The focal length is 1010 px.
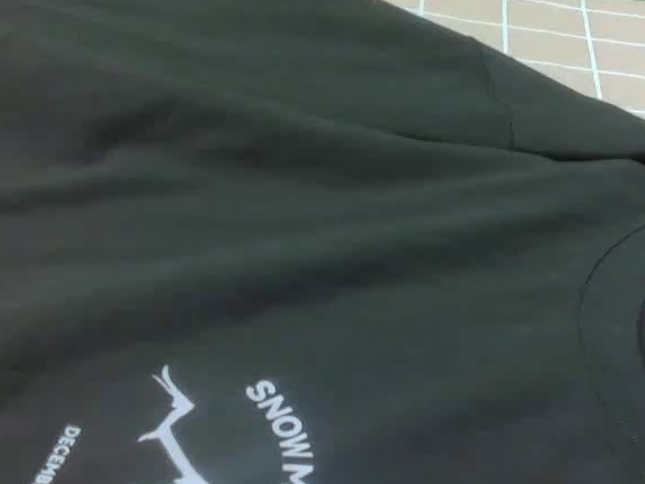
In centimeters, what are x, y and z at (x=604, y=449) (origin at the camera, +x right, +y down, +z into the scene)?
(8.5, 6.3, 30.1)

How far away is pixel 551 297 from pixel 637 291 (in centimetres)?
3.3

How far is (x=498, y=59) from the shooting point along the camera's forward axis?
0.484 meters

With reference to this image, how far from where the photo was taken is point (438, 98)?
0.458m

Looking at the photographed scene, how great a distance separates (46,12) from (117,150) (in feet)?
0.329

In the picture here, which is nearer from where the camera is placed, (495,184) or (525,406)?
(525,406)

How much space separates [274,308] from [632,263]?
0.444ft

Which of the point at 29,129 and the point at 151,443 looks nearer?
the point at 151,443

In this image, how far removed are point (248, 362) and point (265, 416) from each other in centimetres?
2.3

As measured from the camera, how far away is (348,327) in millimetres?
341

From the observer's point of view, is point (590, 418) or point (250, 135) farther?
point (250, 135)

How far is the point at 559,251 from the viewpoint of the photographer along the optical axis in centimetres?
37.8

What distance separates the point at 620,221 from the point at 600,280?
0.040 metres

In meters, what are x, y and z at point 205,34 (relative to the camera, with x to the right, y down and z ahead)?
(-0.054, -0.097, 0.484)

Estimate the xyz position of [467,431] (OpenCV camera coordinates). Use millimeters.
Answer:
(44, 58, 306)

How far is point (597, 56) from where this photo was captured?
0.523 m

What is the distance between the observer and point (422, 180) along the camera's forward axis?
410 millimetres

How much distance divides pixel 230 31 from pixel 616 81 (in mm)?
192

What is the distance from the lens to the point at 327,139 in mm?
417

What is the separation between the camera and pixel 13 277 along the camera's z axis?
35.1 cm

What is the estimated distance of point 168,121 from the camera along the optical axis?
414 millimetres
